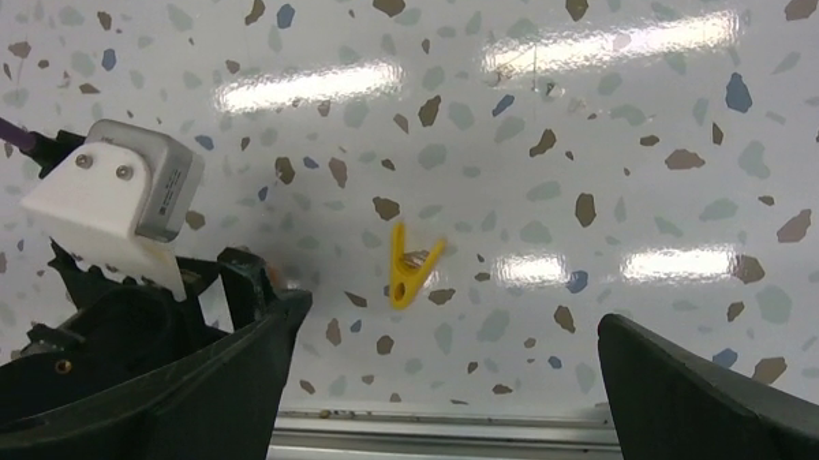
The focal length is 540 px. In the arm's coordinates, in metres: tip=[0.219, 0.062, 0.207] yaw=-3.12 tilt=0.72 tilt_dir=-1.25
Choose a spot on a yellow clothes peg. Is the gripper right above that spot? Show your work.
Yellow clothes peg: pixel (407, 279)
Going straight down, the gripper lands at: (526, 231)
Gap right in the image: about -0.075 m
Gap up in the image: about -0.032 m
Image right, in the arm's axes = (cos(yaw), sin(yaw)) = (cos(-3.12), sin(-3.12)) = (-1.000, -0.022)
Image up, in the arm's axes = (-sin(yaw), cos(yaw)) = (0.022, -1.000)
Move = gap right * image right + gap up * image up = -0.075 * (-1.000, -0.022) + (-0.032) * (0.022, -1.000) = (0.074, 0.034) m
New position = tip + move = (0.219, 0.062) + (0.074, 0.034) = (0.293, 0.096) m
Length of the move = sqrt(0.074^2 + 0.034^2) = 0.081 m
Lined up (within 0.02 m)? 0.081 >= 0.02, so no
